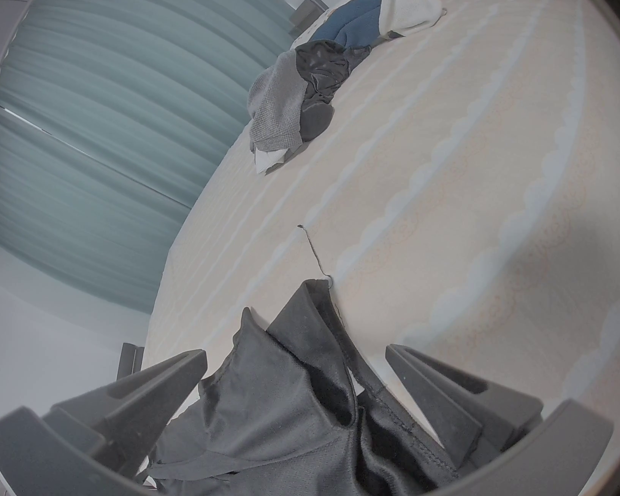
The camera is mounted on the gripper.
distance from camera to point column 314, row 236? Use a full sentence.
Measured from the camera, point column 314, row 236 is 196 millimeters away.

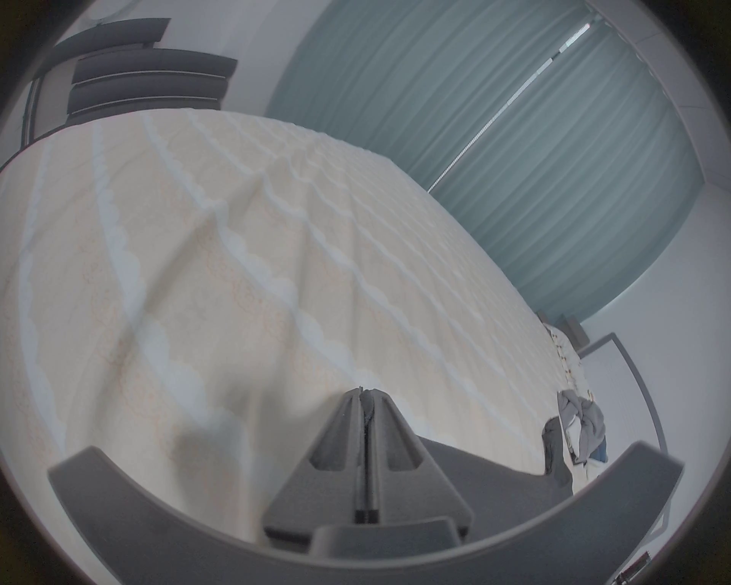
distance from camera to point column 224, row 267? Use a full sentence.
Measured from the camera, point column 224, row 267 is 110 millimeters away.

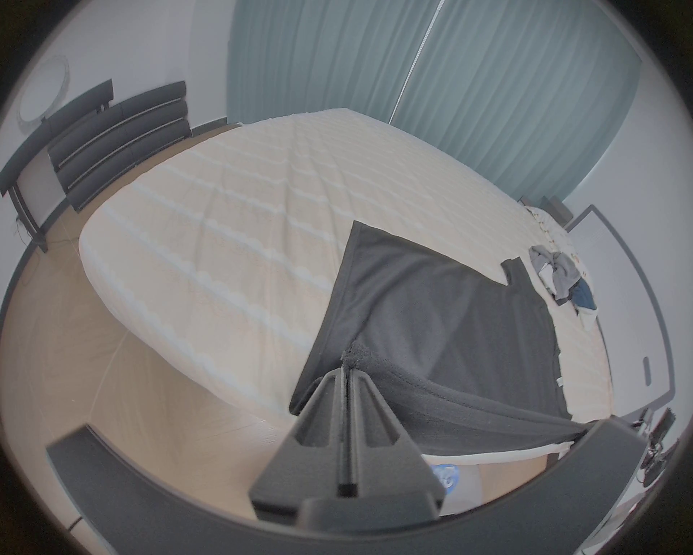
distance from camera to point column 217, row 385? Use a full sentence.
Measured from the camera, point column 217, row 385 is 156 millimeters away.

